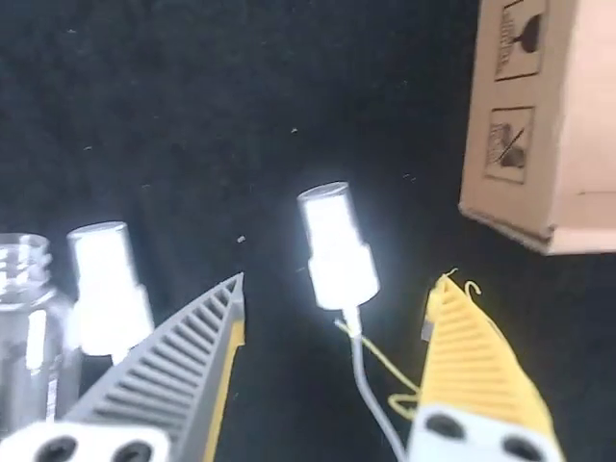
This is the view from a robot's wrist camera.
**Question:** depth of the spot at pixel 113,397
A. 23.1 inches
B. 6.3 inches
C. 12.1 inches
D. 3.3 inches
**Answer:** D

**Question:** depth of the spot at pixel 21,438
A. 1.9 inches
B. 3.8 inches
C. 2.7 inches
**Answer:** C

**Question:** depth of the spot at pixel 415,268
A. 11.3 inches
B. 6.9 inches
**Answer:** B

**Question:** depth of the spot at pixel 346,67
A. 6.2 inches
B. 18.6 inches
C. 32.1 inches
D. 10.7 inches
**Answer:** A

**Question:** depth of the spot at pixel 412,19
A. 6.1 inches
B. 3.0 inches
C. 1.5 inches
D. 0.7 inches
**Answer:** A

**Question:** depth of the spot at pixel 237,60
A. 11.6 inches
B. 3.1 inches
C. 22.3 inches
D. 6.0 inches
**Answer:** D

